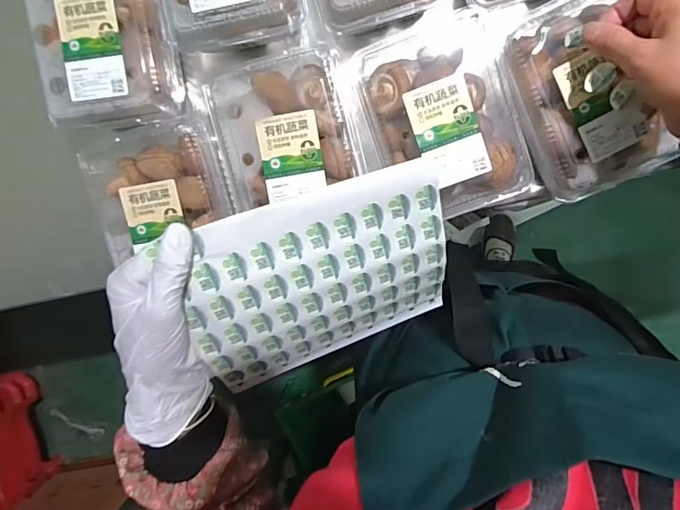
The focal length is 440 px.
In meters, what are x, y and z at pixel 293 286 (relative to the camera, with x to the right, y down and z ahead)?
(-0.035, 0.023, 0.334)

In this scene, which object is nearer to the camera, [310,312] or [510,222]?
[310,312]

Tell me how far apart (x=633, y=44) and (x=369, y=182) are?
21.5 centimetres

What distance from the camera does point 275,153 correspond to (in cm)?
40.8

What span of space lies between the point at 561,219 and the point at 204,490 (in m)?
1.127

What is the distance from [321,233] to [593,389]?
193 mm

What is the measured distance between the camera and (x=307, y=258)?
32.6cm

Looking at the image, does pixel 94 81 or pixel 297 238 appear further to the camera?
pixel 94 81

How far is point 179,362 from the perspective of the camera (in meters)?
0.312

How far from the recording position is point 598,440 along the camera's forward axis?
0.700ft

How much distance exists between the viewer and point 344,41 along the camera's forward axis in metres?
0.469

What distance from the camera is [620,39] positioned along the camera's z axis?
12.93 inches

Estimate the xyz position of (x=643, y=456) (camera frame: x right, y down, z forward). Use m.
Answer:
(0.142, 0.094, 0.207)

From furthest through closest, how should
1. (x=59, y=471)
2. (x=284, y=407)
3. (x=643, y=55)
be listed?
(x=59, y=471)
(x=284, y=407)
(x=643, y=55)

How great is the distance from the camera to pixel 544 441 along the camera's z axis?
0.216m

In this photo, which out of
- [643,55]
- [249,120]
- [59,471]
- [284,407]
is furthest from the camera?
[59,471]

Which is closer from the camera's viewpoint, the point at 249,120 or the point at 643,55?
the point at 643,55

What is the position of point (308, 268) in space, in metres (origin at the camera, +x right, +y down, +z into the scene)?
(-0.024, 0.010, 0.330)

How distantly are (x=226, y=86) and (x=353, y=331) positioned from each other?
24.9 cm

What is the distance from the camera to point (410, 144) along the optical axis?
16.26 inches

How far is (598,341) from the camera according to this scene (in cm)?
38.8

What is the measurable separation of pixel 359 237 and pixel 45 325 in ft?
5.195

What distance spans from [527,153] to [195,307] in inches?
13.01
